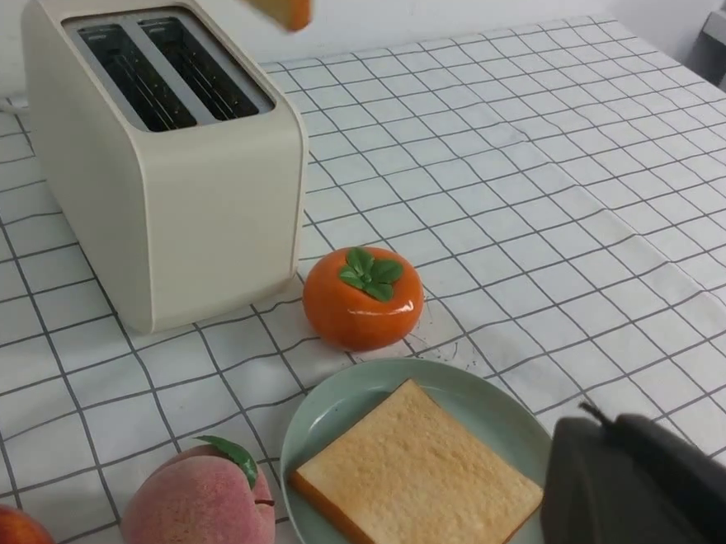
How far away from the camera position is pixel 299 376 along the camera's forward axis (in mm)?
519

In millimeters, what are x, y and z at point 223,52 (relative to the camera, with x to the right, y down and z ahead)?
(-95, -150, 506)

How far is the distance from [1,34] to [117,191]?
33.5 centimetres

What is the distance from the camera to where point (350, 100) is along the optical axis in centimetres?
80.5

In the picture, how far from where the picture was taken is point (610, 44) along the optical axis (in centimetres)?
103.4

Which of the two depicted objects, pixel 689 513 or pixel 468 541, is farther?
pixel 468 541

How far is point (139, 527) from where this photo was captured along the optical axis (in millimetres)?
361

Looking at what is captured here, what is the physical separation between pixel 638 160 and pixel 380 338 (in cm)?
44.6

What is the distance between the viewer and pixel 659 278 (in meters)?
0.68

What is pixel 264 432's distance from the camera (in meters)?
0.48

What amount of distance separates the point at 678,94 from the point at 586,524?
3.157ft

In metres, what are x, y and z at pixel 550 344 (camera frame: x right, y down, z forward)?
(0.145, 0.057, 0.591)

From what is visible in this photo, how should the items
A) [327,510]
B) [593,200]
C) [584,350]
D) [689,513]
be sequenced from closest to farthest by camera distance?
[689,513]
[327,510]
[584,350]
[593,200]

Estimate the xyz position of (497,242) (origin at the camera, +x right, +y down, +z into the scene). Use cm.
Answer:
(11.9, -2.6, 67.1)

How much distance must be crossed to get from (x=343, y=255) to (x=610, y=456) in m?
0.43

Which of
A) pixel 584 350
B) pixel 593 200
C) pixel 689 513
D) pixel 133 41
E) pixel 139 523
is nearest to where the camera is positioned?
pixel 689 513

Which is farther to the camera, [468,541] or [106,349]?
[106,349]

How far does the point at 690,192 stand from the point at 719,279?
0.443ft

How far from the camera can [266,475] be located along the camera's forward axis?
0.46m

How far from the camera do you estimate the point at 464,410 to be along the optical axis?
51.7 cm

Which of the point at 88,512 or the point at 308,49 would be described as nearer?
the point at 88,512

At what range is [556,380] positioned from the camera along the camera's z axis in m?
0.57

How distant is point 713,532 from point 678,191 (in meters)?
0.76
